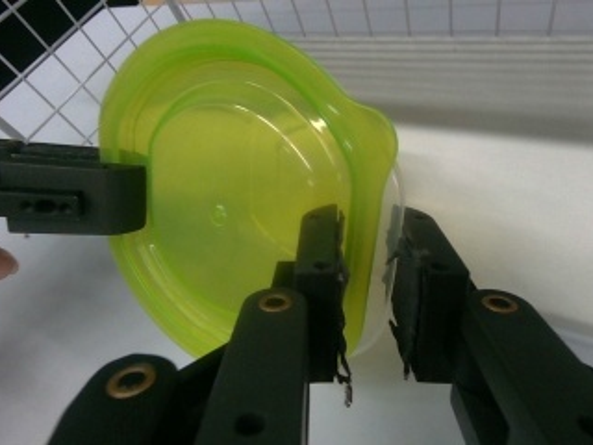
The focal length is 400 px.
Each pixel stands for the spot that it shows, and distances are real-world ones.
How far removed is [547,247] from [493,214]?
2.4 centimetres

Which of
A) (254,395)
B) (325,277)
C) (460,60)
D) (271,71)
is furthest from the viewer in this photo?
(460,60)

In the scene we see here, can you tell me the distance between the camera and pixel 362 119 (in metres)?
0.11

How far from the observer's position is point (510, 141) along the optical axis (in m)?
0.17

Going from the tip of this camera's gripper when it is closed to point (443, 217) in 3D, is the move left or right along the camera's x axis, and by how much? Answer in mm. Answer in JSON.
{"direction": "right", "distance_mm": 45}

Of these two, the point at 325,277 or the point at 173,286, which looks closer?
the point at 325,277

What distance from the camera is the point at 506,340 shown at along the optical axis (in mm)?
61

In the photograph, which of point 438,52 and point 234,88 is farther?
point 438,52

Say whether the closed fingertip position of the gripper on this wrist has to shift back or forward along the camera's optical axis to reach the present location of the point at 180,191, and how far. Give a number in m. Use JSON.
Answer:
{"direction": "forward", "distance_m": 0.022}

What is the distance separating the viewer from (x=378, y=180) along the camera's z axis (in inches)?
3.94

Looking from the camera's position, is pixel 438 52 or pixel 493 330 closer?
pixel 493 330

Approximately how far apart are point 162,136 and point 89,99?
27.8cm

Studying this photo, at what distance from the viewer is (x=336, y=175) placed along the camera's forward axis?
0.359ft

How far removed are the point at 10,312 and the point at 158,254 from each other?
14.9 centimetres

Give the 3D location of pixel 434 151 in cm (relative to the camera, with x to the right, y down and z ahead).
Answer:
(6.5, -3.3, 18.5)

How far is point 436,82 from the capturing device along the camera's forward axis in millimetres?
210

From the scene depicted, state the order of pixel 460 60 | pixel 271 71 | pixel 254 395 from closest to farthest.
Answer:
pixel 254 395
pixel 271 71
pixel 460 60

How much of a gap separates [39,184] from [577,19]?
25.5 centimetres

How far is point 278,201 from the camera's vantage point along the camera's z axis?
0.386ft

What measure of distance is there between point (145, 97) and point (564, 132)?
0.17 metres

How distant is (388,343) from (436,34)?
0.601ft

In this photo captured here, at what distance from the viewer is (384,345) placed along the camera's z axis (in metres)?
0.16

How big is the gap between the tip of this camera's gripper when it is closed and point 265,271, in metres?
0.03

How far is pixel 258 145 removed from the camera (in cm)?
11.8

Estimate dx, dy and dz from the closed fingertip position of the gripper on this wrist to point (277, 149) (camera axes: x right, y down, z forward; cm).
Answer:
(-2.2, -2.7, 0.4)

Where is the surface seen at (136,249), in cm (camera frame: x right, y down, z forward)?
(-5.8, 1.0, 15.0)

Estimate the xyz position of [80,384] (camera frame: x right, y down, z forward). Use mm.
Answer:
(-101, 76, 195)
